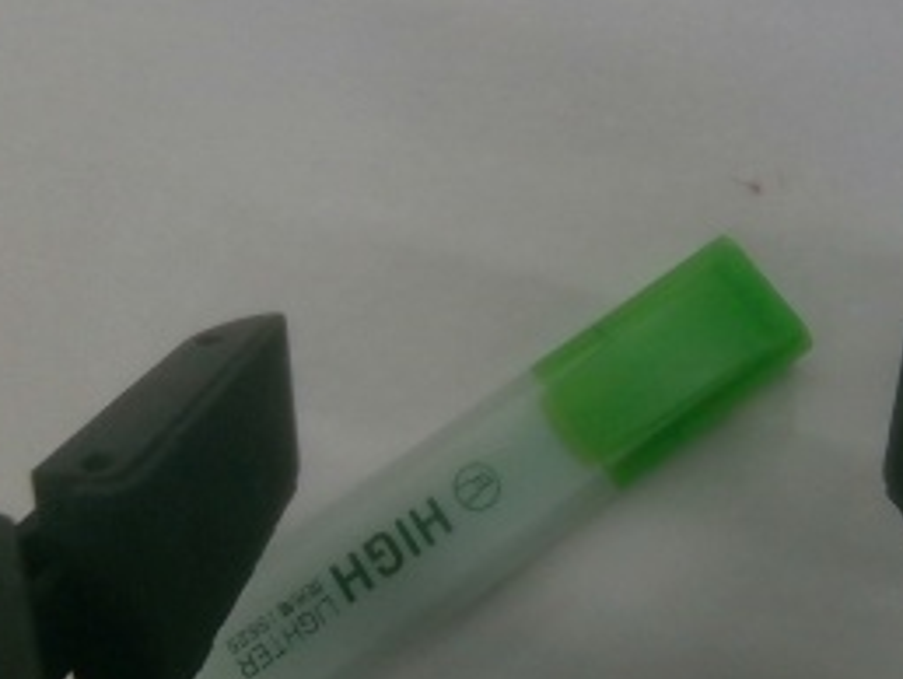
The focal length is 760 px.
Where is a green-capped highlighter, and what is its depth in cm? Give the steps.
Position in the image: (516, 491)
Opposite edges: (430, 439), (518, 565)
Apparent size = √((518 − 430)² + (565 − 439)²) = 154 px
Physical size ≈ 2.4 cm
Depth = focal length × physical size ÷ apparent size = 760 × 2.4 ÷ 154 = 11.8 cm
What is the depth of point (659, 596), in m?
0.125
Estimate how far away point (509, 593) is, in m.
0.126
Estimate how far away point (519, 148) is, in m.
0.147
